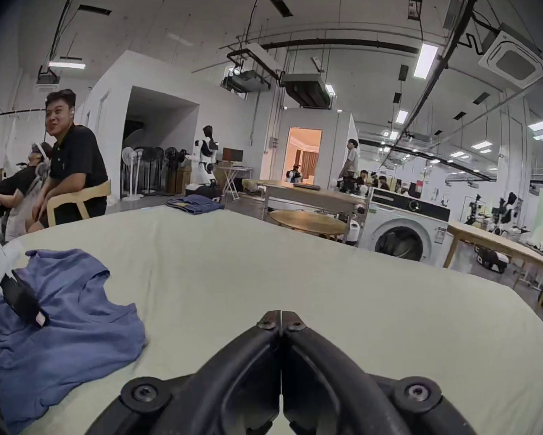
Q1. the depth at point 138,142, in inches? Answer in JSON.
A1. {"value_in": 192.0}

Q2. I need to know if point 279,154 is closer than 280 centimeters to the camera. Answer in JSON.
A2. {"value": false}

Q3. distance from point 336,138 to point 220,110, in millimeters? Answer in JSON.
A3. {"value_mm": 3586}

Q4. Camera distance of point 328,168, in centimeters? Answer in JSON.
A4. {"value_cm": 592.4}

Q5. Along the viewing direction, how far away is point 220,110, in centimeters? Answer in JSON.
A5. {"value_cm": 499.7}

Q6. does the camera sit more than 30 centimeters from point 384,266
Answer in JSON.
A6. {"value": true}

